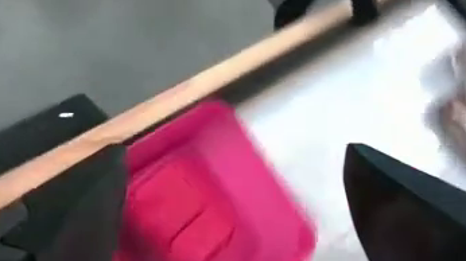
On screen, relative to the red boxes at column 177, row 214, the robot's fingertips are higher.
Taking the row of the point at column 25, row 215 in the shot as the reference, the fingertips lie above it.
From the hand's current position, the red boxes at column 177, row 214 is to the left.
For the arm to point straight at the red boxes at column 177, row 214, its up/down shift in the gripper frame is 0.146 meters down.
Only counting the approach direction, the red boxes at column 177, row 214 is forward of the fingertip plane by 0.182 meters.
